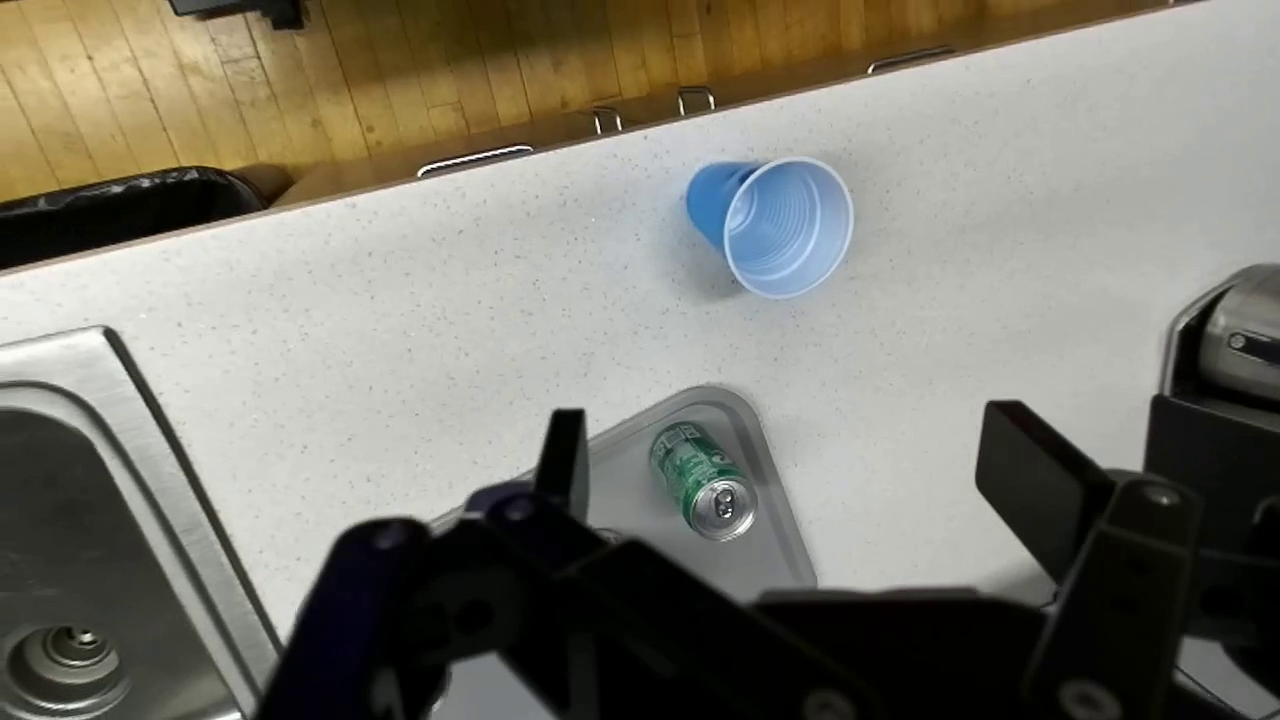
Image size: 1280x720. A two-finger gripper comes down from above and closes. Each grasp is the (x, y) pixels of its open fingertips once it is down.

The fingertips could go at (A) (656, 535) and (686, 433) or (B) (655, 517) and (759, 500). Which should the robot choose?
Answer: B

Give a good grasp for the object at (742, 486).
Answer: [[670, 520], [748, 459]]

